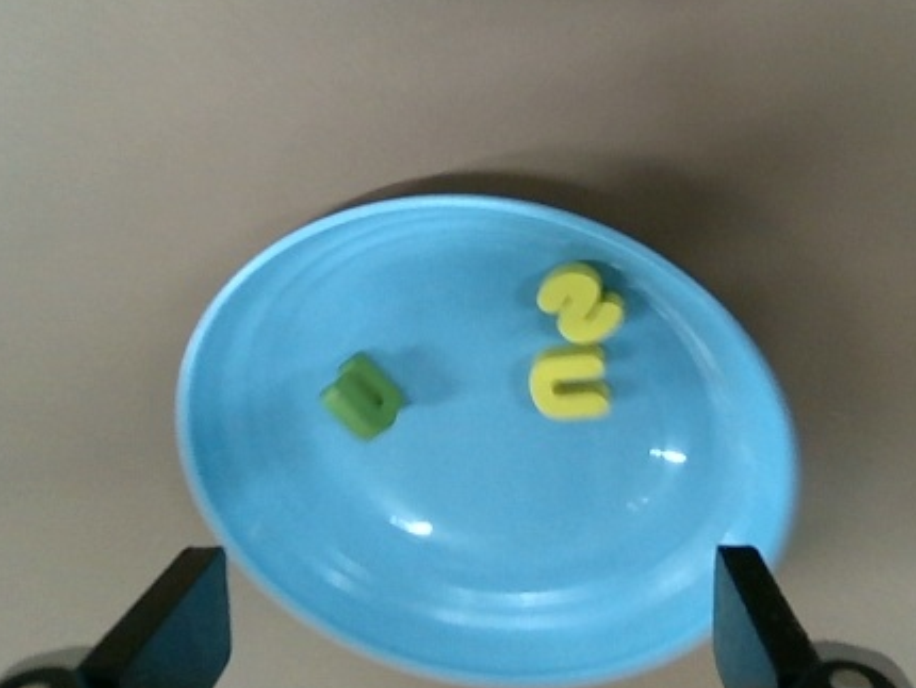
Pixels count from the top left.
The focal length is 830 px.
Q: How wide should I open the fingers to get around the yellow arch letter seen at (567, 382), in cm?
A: My estimate is 2.2 cm.
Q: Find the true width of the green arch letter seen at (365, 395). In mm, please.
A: Just about 23 mm.
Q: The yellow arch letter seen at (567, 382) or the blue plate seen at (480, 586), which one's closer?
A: The yellow arch letter is closer to the camera.
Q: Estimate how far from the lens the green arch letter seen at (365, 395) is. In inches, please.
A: Looks like 10.2 in.
